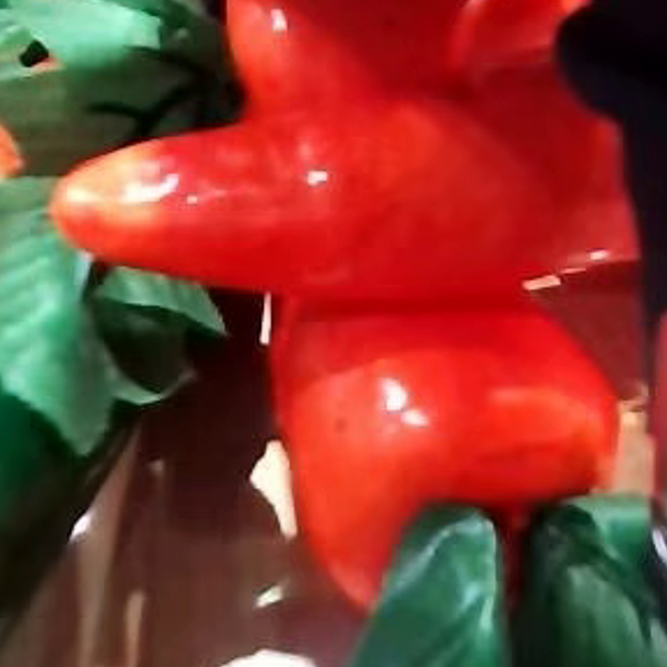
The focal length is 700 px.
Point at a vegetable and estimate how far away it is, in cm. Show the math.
Location: (429, 406)
Endpoints: (293, 473), (564, 333)
Span in the image = √((564 - 293)² + (473 - 333)²) = 305 px
Actual span ≈ 4.3 cm
Depth = focal length × actual span / span in the image = 700 × 4.3 / 305 = 9.9 cm
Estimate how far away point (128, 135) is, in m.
0.135
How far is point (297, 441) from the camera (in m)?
0.100
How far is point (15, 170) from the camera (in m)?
0.135
